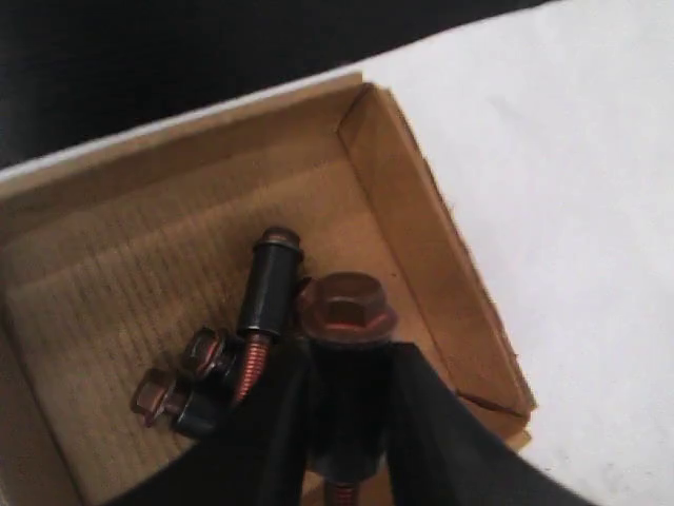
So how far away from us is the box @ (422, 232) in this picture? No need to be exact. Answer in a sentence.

The box @ (422, 232) sits about 9 inches away.

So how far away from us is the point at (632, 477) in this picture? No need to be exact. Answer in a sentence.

The point at (632, 477) sits about 12 inches away.

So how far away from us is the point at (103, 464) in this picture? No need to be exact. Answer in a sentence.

The point at (103, 464) sits about 8 inches away.

